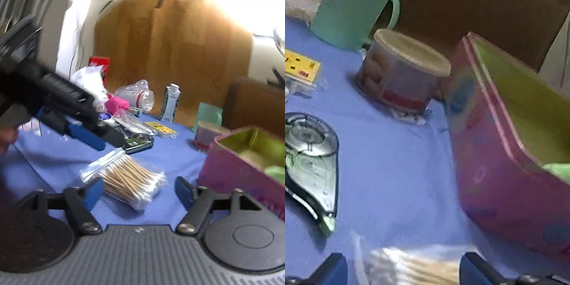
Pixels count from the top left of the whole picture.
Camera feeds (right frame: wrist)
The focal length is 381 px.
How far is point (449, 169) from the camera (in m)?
0.32
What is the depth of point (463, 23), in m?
0.55
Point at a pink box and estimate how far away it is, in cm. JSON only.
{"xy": [506, 175], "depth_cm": 25.8}
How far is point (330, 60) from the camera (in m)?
0.37
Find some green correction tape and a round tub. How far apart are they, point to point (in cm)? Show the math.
Green correction tape: at (309, 165), depth ≈ 22.0 cm
Round tub: at (403, 71), depth ≈ 33.7 cm
Difference across the image ≈ 10.2 cm
Depth difference = 33.7 - 22.0 = 11.7 cm
Straight-line distance = √(difference across the image² + depth difference²) = √(10.2² + 11.7²) = 15.5 cm
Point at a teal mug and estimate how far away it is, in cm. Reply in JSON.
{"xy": [355, 6], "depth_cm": 40.9}
